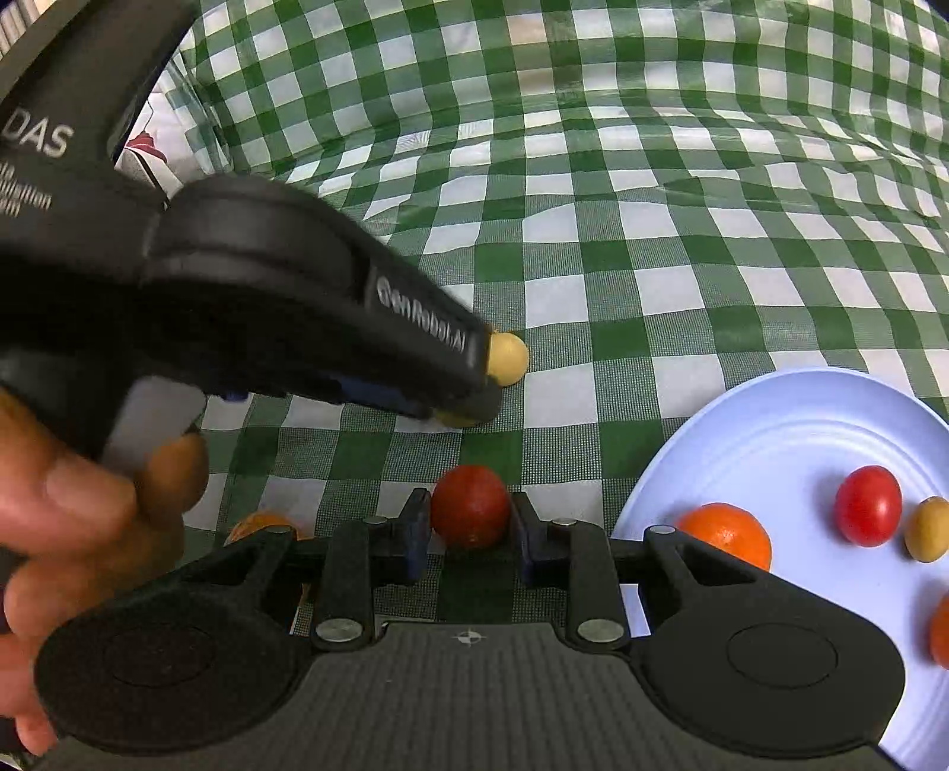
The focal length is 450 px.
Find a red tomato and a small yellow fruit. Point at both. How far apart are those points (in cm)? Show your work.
Red tomato: pixel (469, 499), depth ≈ 13.6 cm
Small yellow fruit: pixel (509, 357), depth ≈ 20.1 cm
Offset across the image ≈ 5.3 cm
Depth offset = 20.1 − 13.6 = 6.5 cm
Distance = √(offset across the image² + depth offset²) = √(5.3² + 6.5²) = 8.4 cm
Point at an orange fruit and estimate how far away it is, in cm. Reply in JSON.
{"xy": [723, 525], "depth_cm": 11.9}
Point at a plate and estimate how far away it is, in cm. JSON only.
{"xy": [776, 445], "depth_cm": 15.1}
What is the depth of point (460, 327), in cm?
10.7
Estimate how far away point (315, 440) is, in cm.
21.2
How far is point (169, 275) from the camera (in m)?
0.054
